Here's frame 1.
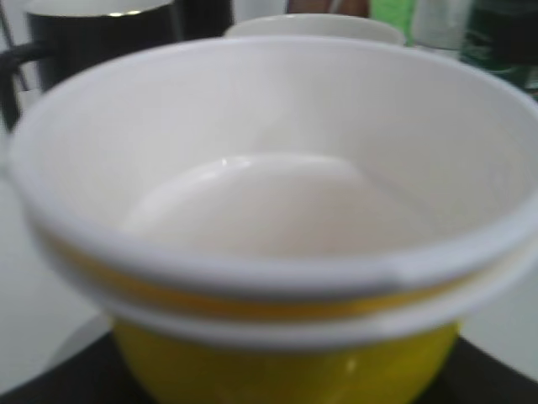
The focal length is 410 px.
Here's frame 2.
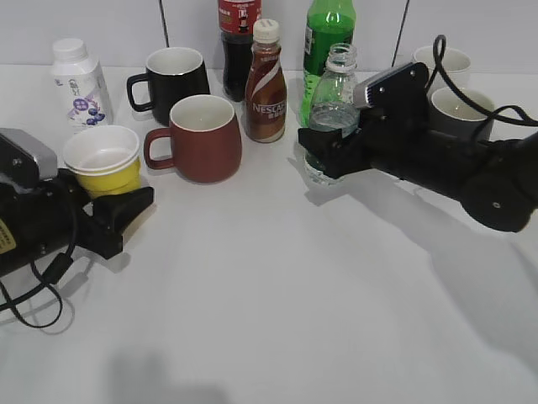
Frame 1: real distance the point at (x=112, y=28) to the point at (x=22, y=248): 4.5 inches
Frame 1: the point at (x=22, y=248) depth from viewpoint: 7.2 inches
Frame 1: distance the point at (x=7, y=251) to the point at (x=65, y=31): 4.3 inches
